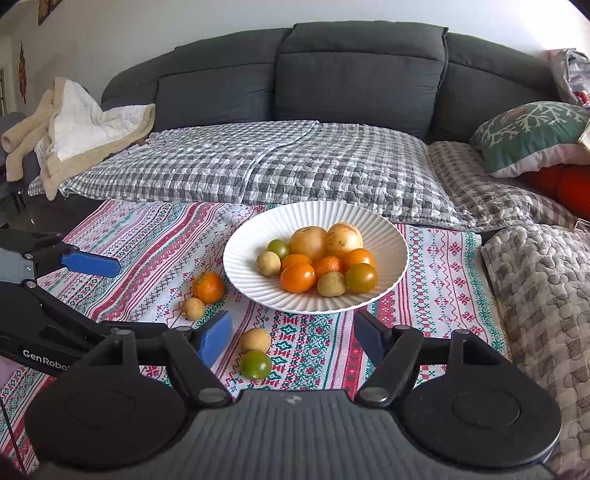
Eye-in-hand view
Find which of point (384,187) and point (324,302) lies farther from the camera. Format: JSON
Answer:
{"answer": "point (384,187)"}
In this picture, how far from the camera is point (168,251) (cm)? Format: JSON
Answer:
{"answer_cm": 38.6}
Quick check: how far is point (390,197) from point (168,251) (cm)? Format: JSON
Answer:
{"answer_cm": 35.1}
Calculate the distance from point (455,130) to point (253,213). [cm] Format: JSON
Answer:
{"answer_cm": 68.8}
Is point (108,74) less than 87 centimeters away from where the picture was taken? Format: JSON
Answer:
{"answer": false}
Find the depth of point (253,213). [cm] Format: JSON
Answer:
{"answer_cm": 45.2}
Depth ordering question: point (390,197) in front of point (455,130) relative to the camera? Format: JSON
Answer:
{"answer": true}
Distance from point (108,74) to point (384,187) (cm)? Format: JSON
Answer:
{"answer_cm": 182.4}
